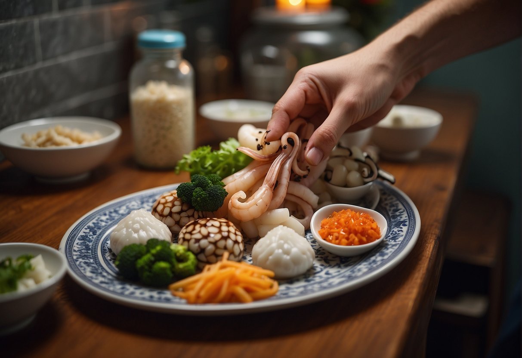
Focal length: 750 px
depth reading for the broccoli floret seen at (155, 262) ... 0.656 m
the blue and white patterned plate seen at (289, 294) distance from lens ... 0.642 m
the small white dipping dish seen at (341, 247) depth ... 0.700 m
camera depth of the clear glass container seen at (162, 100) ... 0.945 m
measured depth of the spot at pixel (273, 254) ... 0.675 m
